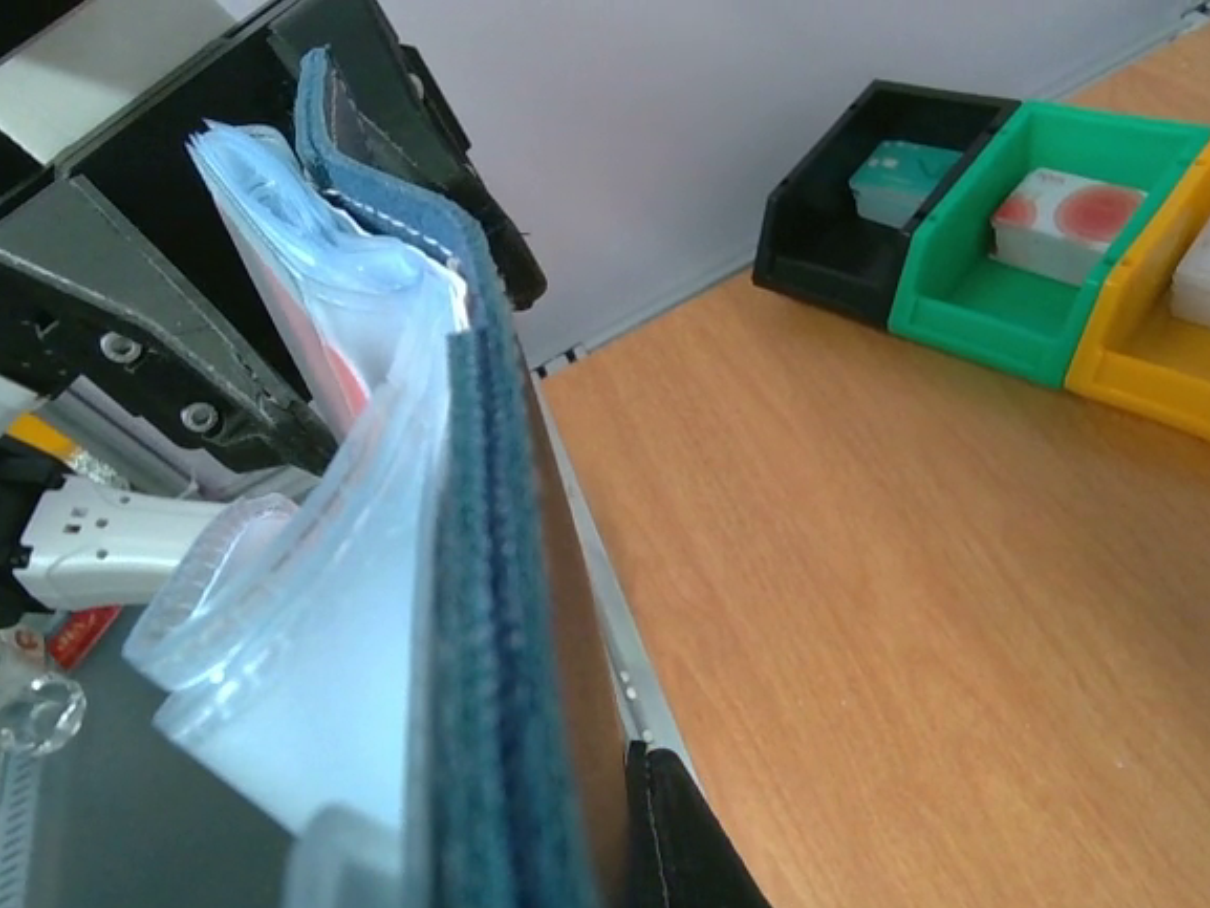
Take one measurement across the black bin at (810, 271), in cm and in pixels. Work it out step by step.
Physical span ~ 19.2 cm
Edges: (804, 298), (932, 88)
Apparent span = sqrt((932 - 804)**2 + (298 - 88)**2) = 246 px
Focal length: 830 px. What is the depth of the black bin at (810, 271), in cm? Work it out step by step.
Distance = focal length * physical span / apparent span = 830 * 19.2 / 246 = 64.8 cm
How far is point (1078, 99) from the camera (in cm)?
65.8
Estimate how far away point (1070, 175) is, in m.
0.566
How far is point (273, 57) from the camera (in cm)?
16.1
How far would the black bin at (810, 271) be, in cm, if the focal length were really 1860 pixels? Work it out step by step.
Distance = focal length * physical span / apparent span = 1860 * 19.2 / 246 = 145.2 cm
